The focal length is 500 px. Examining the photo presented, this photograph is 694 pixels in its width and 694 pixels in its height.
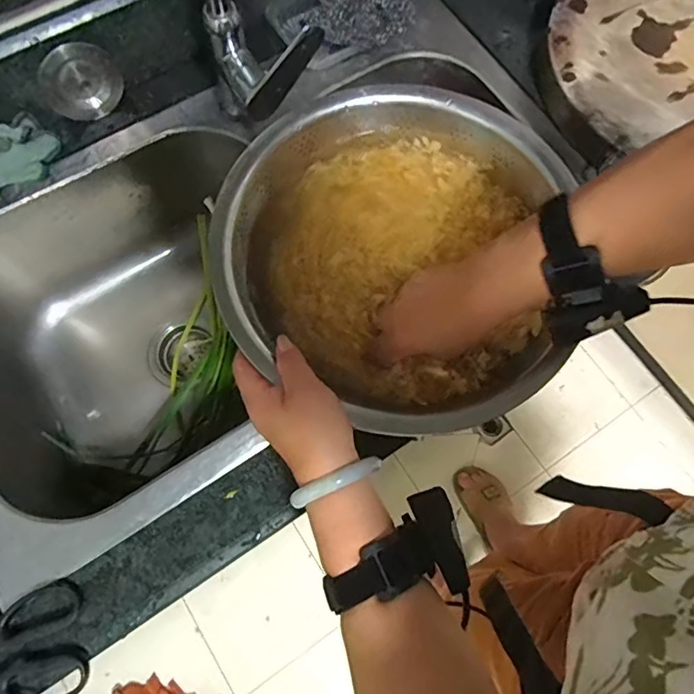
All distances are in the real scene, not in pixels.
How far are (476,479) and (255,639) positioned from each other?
2.072 feet

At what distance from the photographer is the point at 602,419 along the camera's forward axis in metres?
1.344

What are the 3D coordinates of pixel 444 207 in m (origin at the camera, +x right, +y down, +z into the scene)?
(0.095, -0.137, 0.491)

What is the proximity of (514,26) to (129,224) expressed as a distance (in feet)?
1.895

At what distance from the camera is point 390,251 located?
1.560 feet

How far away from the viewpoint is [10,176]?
1.810 feet

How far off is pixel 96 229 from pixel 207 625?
3.008ft

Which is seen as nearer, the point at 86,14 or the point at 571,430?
the point at 86,14

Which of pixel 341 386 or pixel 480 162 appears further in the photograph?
pixel 480 162

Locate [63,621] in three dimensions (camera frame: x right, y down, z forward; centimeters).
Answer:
(-24.2, 23.4, 42.8)

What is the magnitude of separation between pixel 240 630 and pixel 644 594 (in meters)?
1.080

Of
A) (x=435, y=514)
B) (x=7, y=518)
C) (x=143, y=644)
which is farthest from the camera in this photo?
(x=143, y=644)

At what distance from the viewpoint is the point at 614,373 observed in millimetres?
1375

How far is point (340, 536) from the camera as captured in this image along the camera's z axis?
1.126 ft

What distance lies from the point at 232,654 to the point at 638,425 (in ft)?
3.824

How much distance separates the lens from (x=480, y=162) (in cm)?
50.1

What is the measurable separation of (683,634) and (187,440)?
0.529 metres

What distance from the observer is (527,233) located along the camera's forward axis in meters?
0.356

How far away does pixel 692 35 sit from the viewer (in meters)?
0.606

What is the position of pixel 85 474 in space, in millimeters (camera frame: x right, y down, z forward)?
(-314, 154, 601)

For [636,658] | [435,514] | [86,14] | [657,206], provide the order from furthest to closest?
[86,14] → [435,514] → [657,206] → [636,658]

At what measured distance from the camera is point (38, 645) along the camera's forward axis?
0.420 metres
